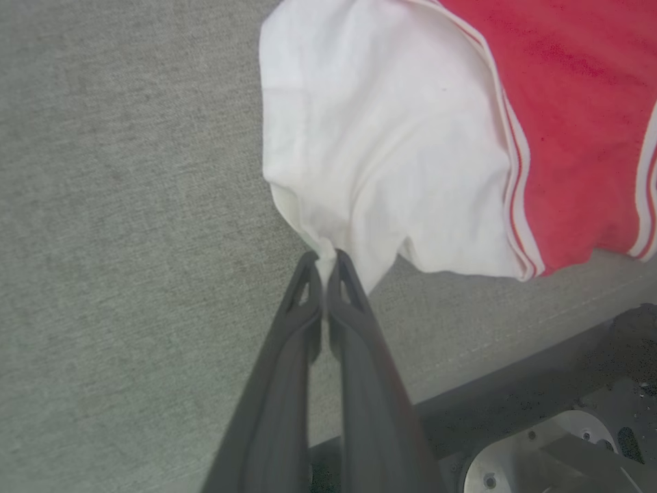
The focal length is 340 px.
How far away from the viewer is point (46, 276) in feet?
0.415

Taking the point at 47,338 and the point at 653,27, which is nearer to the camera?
the point at 47,338

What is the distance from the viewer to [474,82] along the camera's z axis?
0.464 feet

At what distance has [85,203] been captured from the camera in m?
0.129

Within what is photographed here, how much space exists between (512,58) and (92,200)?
18.8 centimetres

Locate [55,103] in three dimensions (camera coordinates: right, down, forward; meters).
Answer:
(-0.109, -0.057, 0.130)

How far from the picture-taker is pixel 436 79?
0.461ft

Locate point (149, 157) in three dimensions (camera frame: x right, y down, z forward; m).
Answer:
(-0.071, -0.035, 0.132)

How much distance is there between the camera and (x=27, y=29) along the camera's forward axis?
0.132 m

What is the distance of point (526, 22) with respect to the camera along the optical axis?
0.144m

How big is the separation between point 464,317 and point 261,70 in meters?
0.139

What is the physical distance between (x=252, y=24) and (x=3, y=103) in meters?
0.105

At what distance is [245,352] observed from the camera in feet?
0.446

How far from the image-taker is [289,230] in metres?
0.137

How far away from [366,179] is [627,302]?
154 millimetres

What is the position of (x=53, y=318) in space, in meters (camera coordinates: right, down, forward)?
(-0.104, 0.027, 0.127)

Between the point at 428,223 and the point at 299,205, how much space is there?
5.3 centimetres

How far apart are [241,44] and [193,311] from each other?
11.3 cm

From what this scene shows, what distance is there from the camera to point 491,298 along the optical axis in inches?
5.87
